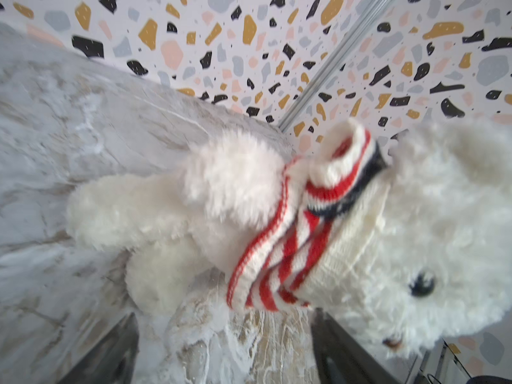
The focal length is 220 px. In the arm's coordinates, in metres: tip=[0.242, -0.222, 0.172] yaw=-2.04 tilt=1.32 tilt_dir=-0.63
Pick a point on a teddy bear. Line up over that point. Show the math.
Teddy bear: at (395, 245)
Spot straight below the gripper: below the picture
Error right in the picture ≈ 0.071 m
Error up in the picture ≈ 0.032 m
Picture right, in the arm's axes = (cos(yaw), sin(yaw)) = (cos(-2.04), sin(-2.04)) = (-0.452, -0.892)
Picture up, in the arm's axes = (-sin(yaw), cos(yaw)) = (0.892, -0.452)
Move = error right * picture right + error up * picture up = 0.071 * (-0.452, -0.892) + 0.032 * (0.892, -0.452) = (-0.004, -0.078) m
Goal = tip + move = (0.242, -0.222) + (-0.004, -0.078) = (0.238, -0.300) m
Distance to move = sqrt((-0.004)^2 + (-0.078)^2) = 0.078 m
Lined up before the move (within 0.02 m)? 0.078 >= 0.02, so no
